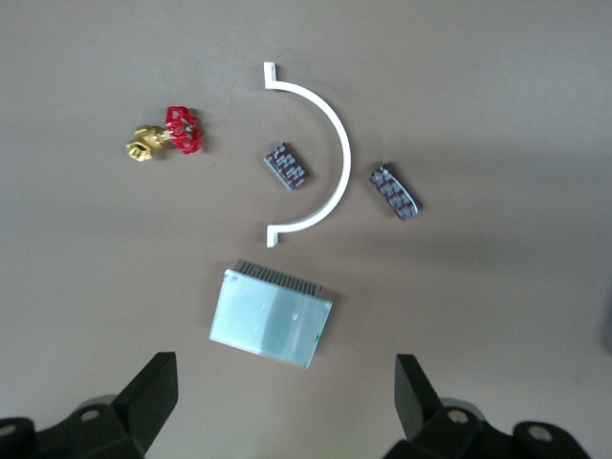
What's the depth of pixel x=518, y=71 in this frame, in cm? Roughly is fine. It's roughly 37 centimeters from the lens.
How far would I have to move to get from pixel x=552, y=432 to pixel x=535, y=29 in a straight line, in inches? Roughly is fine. Close to 16 inches.
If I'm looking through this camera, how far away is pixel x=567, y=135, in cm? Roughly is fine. About 39 centimeters from the camera.
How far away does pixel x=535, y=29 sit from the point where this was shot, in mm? About 362 millimeters.
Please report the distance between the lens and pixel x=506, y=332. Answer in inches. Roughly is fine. 18 inches, roughly.
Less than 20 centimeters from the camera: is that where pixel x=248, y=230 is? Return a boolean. false
